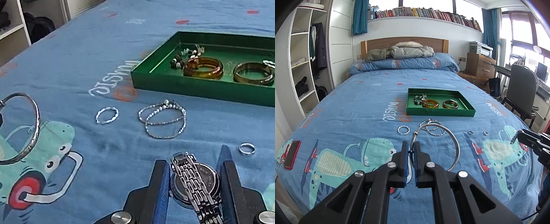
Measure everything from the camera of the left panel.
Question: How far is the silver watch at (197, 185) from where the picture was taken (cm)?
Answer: 10.4

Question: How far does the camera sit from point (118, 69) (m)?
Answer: 0.577

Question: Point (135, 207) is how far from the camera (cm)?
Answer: 8.5

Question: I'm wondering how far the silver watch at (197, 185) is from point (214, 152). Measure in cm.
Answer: 22.4

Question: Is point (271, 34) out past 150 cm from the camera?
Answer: no

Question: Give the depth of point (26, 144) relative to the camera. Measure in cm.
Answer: 43.4

